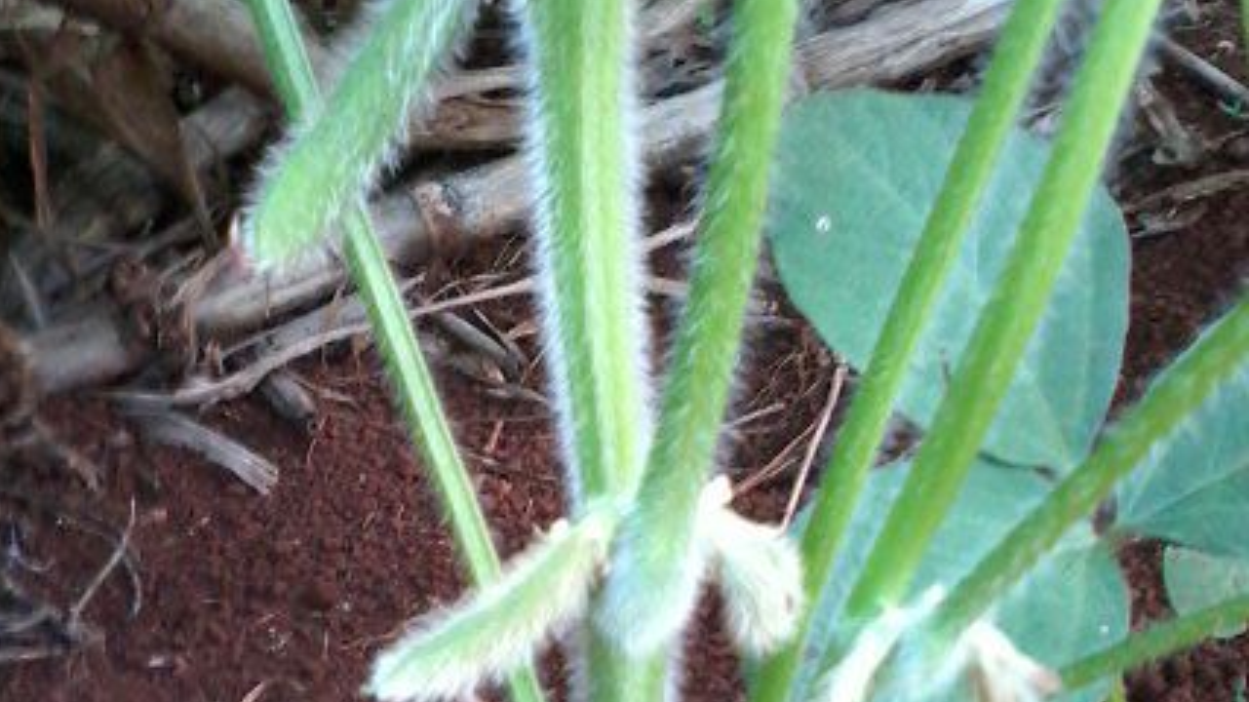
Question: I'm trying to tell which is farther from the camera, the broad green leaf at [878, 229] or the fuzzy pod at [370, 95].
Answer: broad green leaf

